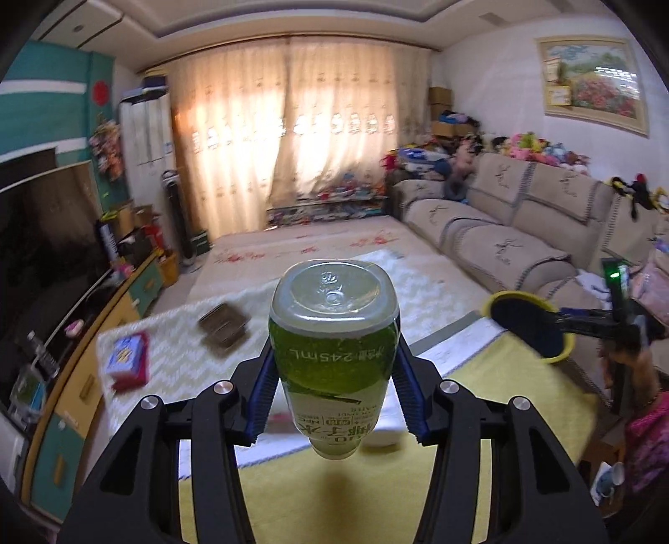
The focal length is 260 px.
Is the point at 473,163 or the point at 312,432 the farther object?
the point at 473,163

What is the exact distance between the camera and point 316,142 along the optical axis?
2.53 m

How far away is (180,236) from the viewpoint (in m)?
2.07

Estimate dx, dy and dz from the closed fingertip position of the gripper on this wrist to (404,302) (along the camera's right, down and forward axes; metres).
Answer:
(0.126, 0.012, 0.306)

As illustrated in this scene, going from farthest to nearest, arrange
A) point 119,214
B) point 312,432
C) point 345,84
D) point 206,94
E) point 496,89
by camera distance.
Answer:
point 345,84
point 206,94
point 496,89
point 119,214
point 312,432

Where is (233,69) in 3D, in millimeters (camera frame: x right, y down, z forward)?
(-1029, -2155, 1890)

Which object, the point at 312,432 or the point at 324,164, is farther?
the point at 324,164

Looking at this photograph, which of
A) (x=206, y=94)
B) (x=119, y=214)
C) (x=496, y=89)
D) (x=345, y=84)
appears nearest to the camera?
(x=119, y=214)

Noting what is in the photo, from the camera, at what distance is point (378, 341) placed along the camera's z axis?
8.7 centimetres

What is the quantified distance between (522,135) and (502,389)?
7.399 ft

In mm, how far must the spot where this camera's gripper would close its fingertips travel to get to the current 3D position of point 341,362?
44

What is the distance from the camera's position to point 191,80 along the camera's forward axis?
5.968ft

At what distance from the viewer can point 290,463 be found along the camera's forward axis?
20.6 centimetres

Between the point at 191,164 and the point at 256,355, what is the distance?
9.002 feet

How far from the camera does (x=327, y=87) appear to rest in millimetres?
2220

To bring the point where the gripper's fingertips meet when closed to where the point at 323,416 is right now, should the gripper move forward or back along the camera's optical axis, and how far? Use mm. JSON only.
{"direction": "back", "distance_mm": 29}

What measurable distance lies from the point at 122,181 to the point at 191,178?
32.42 inches

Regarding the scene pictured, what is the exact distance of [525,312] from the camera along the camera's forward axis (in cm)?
48.9

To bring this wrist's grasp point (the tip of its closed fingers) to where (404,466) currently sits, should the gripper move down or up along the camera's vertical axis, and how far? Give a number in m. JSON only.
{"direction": "down", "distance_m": 0.154}

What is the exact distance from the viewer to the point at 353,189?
2681mm

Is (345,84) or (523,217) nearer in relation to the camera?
(523,217)

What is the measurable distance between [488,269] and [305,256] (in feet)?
4.04

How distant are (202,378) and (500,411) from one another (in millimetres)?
346

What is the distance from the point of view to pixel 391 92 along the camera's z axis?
2.33m

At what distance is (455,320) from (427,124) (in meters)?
3.04

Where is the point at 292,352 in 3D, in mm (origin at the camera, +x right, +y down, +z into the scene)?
(-14, 28, 89)

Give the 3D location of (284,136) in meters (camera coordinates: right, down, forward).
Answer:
(-0.507, -1.487, 2.428)
